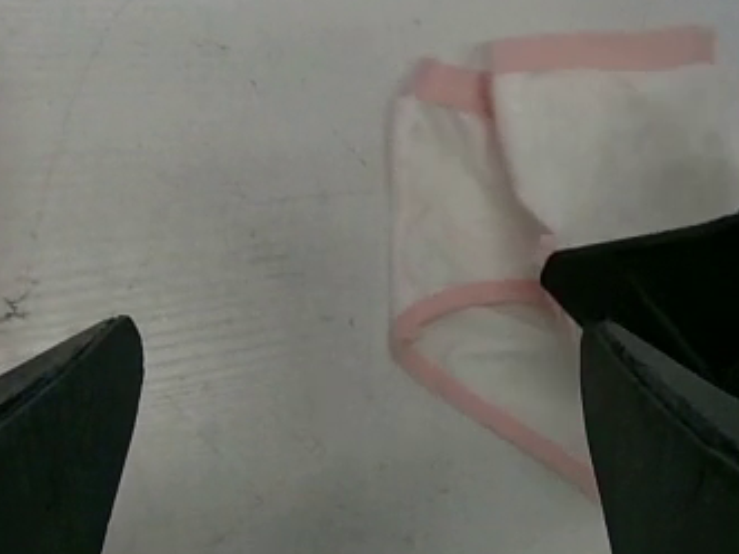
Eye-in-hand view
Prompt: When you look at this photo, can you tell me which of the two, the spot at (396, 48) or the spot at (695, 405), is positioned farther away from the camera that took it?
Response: The spot at (396, 48).

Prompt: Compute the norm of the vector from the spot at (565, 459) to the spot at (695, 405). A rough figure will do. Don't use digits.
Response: Nine inches.

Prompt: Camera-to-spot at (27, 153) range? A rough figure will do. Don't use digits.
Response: Eleven inches.

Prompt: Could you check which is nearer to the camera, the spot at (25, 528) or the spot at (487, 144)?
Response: The spot at (25, 528).

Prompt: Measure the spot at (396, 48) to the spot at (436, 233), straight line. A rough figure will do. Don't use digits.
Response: Three inches.

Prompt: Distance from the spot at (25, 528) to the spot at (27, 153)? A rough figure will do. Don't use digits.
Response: Eight inches.

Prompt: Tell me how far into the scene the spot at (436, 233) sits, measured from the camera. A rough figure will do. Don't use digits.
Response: Thirteen inches.

